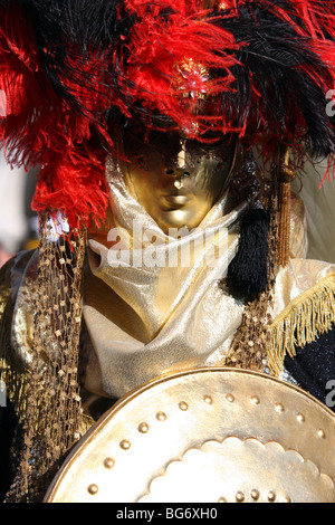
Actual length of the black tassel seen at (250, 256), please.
0.13 m
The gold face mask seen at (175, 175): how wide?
0.16 m
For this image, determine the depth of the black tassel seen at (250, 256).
1.45 m
